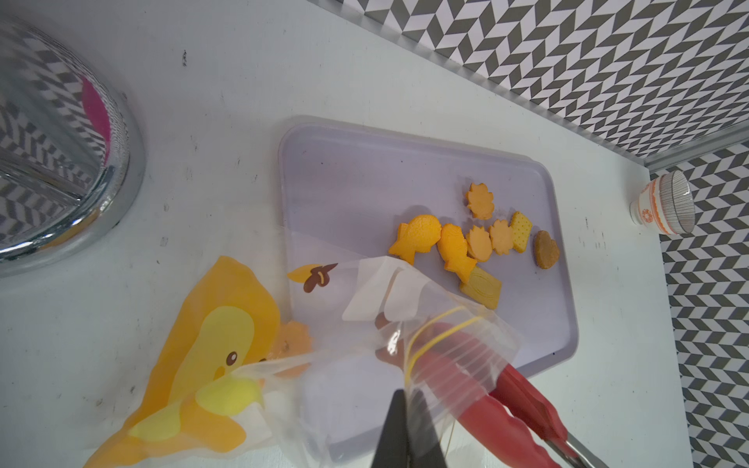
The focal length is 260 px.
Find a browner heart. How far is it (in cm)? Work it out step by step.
Position in the image: (546, 249)
Edge pixels: (546, 231), (546, 268)
Size in pixels = 268 - 231 = 37 px
Real size ~ 5.1 cm
Distance from the camera = focal length * real size / size in pixels = 260 * 5.1 / 37 = 35.8 cm
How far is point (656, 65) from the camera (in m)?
0.39
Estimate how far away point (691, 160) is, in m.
0.60
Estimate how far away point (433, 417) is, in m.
0.08
